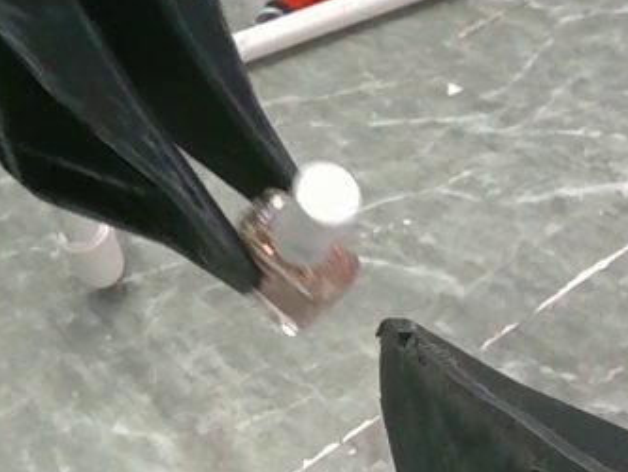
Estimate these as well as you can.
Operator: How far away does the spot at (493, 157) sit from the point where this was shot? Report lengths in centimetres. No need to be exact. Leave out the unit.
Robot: 59
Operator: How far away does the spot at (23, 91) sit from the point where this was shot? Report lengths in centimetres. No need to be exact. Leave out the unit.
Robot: 21
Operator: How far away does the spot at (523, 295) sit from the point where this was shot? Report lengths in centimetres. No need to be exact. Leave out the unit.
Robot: 51
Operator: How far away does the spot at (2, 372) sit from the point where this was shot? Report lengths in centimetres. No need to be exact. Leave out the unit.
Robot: 51
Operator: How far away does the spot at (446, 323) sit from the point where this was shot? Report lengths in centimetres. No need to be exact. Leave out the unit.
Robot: 50
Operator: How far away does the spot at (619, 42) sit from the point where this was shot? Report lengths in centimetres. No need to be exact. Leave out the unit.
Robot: 65
